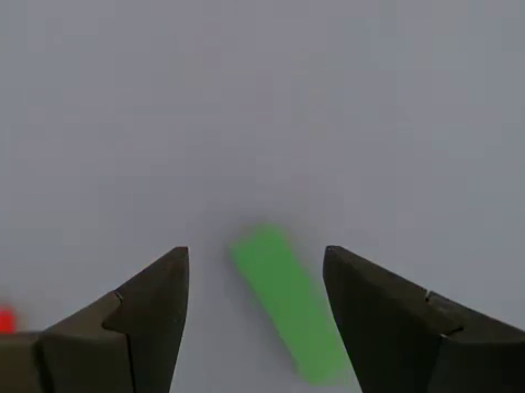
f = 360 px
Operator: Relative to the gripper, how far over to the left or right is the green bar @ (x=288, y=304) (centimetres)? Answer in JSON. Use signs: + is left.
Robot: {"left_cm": -2.0}
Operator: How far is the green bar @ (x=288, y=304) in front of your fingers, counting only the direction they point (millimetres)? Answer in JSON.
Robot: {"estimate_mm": 40}
